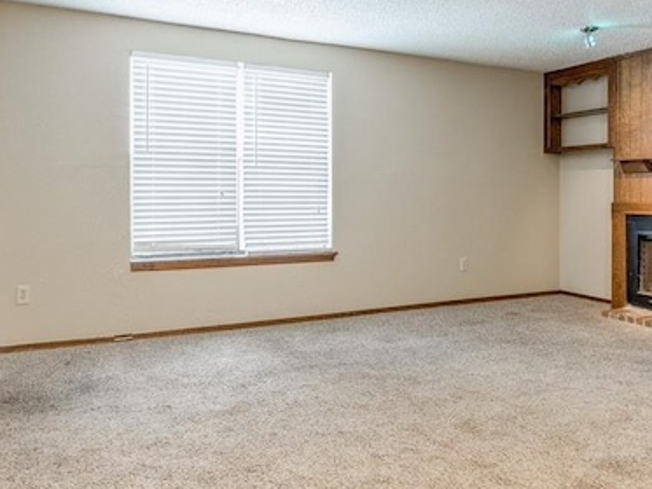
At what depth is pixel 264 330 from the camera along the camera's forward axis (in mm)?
5001

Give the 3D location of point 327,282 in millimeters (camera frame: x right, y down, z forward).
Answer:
(26, 306, 5452)

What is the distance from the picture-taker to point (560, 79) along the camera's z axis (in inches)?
239

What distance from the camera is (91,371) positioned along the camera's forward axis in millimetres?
3984

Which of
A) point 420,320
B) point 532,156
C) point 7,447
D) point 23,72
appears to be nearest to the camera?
point 7,447

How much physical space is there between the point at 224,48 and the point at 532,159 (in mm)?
3261

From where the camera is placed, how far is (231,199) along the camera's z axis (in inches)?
200

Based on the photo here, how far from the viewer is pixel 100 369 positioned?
401 cm

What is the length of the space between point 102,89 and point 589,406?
3.74 meters

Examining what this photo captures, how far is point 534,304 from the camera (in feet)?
19.5

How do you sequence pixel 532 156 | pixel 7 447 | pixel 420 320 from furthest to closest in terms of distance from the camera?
1. pixel 532 156
2. pixel 420 320
3. pixel 7 447

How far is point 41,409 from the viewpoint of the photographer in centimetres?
333

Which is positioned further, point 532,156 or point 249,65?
point 532,156

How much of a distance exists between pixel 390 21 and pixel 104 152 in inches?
88.1

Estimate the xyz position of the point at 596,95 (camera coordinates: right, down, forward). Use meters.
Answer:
(2.60, -1.43, 5.85)

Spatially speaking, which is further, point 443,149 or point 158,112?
point 443,149

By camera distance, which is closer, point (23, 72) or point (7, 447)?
point (7, 447)

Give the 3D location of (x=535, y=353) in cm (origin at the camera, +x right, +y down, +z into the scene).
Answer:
(137, 71, 415)

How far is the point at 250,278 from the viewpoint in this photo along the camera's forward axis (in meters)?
5.16

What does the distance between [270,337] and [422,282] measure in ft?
5.70

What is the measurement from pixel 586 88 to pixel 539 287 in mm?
2057

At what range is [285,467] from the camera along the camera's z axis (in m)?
2.56

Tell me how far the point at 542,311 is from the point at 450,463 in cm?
338
